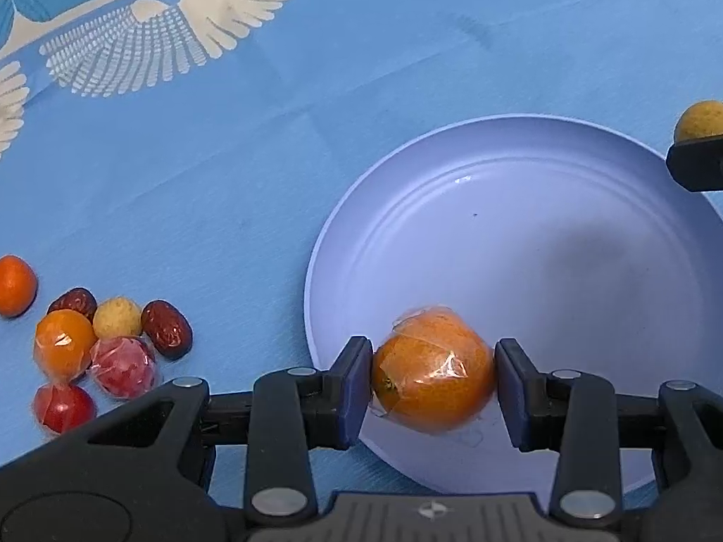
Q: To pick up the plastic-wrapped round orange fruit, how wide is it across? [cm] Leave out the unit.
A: 3.4
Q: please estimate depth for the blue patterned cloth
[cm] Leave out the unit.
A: 32.7
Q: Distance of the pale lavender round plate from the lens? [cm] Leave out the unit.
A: 27.4
